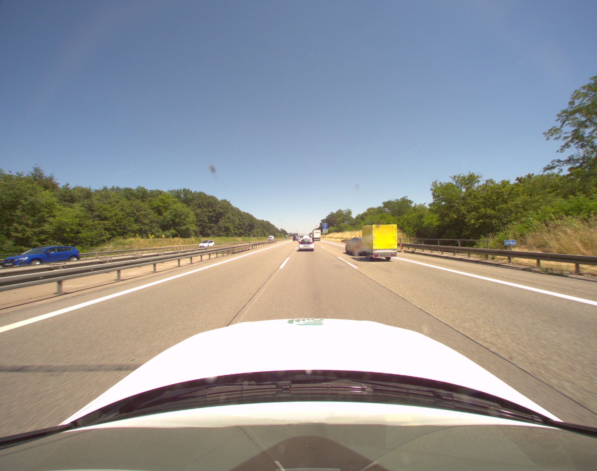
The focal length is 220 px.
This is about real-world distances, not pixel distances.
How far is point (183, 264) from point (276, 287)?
29.7 feet

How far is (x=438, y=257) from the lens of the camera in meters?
15.9

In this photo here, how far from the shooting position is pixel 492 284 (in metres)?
6.86

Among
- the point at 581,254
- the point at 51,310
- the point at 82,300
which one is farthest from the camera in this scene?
the point at 581,254

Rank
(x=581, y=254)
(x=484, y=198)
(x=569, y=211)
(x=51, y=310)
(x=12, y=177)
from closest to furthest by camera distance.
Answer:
(x=51, y=310), (x=581, y=254), (x=569, y=211), (x=484, y=198), (x=12, y=177)

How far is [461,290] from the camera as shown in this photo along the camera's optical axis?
616cm

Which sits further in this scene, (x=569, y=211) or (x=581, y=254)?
(x=569, y=211)

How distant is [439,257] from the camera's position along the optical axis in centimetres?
1528

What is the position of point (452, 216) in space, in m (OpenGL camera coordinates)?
(20.31, 2.42, -30.31)

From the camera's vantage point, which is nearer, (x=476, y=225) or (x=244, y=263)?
(x=244, y=263)

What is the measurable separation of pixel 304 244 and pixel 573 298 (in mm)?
18097

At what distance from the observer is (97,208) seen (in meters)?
48.5

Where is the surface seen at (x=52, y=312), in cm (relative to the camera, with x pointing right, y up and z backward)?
(-518, -161, -463)

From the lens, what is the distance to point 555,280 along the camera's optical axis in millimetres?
7438

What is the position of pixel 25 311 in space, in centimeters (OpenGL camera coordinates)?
(-590, -164, -476)

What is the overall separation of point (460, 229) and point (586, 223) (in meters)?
21.6

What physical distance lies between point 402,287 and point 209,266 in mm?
9638

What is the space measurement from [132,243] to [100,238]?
1222 cm

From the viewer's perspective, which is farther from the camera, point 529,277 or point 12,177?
point 12,177

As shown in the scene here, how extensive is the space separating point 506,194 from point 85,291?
4444cm

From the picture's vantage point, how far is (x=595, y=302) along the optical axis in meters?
5.17

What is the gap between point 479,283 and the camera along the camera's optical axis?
23.0 ft

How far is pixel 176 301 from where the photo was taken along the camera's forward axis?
5.35 m
